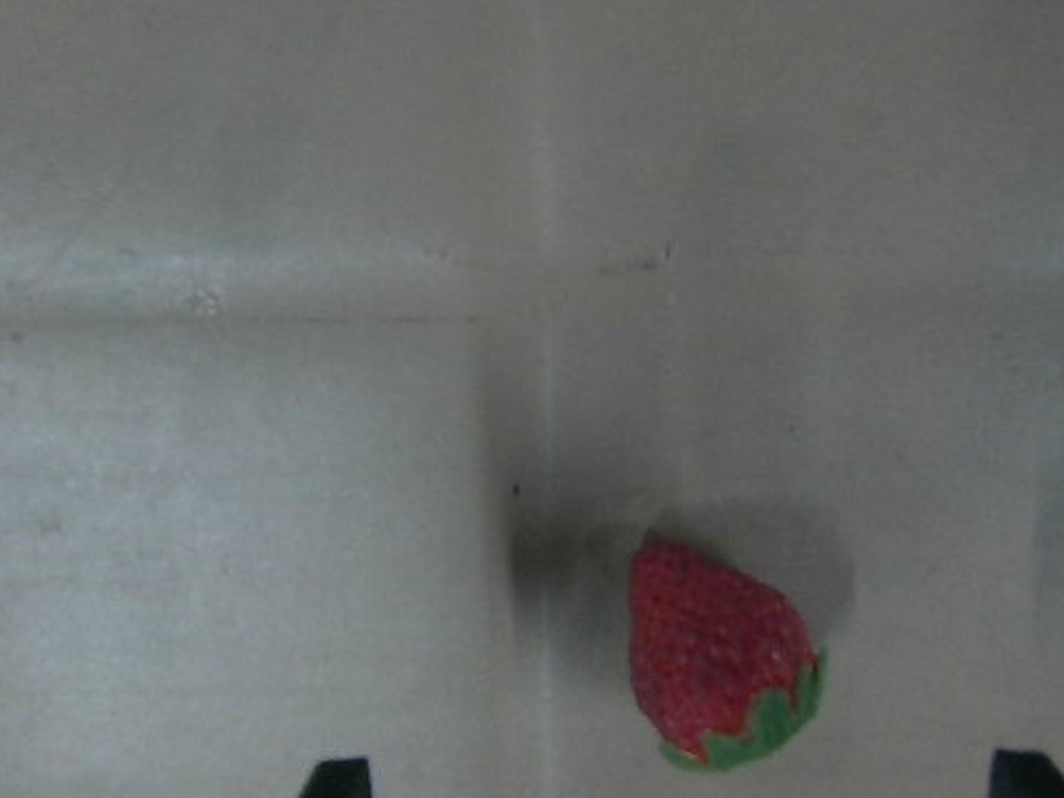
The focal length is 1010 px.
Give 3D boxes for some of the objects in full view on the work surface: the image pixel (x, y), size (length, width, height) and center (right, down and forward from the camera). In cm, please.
red strawberry: [724, 668]; [3.0, 2.8, 3.0]; [2.9, 3.9, 16.6] cm

